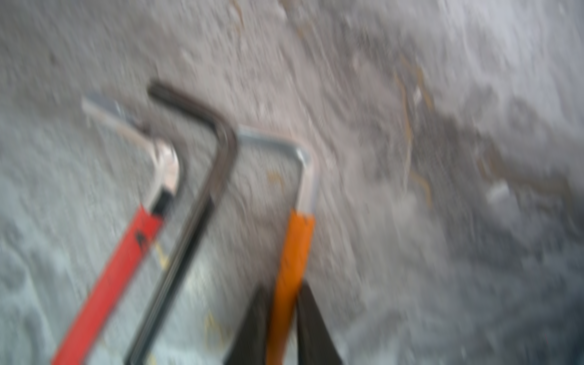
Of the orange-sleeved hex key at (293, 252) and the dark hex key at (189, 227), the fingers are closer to the orange-sleeved hex key.
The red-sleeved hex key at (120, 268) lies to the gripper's left.
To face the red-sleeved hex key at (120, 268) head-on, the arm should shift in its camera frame up.
